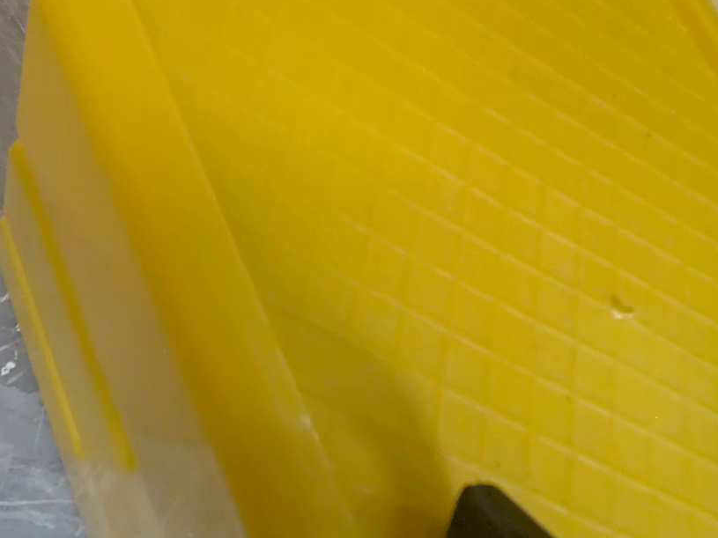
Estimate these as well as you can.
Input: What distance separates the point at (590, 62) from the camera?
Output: 16.7cm from the camera.
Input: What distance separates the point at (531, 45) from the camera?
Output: 15.5cm from the camera.
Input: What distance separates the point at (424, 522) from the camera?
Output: 10.8cm from the camera.
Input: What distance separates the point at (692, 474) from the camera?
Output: 15.0cm from the camera.
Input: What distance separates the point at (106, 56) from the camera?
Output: 9.0cm from the camera.
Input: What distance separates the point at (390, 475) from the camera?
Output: 10.6cm from the camera.
